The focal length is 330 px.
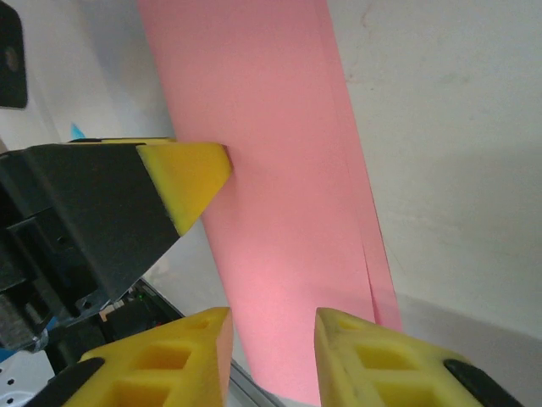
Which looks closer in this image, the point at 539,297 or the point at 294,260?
the point at 539,297

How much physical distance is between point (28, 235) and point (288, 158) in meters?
0.100

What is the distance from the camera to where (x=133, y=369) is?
0.062 meters

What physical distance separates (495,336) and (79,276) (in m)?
0.142

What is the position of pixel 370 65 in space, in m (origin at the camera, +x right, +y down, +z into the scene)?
(0.030, -0.041, 0.098)

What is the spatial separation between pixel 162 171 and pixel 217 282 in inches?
6.53

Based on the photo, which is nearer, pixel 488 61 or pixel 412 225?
pixel 488 61

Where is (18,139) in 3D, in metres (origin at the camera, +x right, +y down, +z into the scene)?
(-0.480, -0.123, 0.630)

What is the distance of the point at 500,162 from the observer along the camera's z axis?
0.081 m

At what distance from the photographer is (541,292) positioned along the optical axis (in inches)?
3.35

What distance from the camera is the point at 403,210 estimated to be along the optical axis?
10.8 cm

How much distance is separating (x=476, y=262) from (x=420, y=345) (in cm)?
4.1

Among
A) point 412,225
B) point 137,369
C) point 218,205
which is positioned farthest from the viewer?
point 218,205

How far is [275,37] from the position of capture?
0.121m

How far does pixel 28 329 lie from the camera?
0.118m

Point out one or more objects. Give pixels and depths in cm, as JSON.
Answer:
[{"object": "paper", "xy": [271, 170], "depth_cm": 15.1}]

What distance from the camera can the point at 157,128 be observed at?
24.1 cm

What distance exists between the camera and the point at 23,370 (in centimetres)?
36.8
